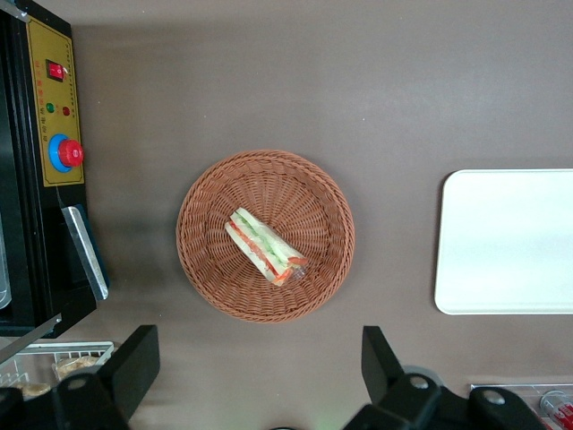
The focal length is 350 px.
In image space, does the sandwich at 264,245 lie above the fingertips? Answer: yes
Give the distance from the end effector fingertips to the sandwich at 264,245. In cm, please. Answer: 36.8
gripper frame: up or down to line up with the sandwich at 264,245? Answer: down
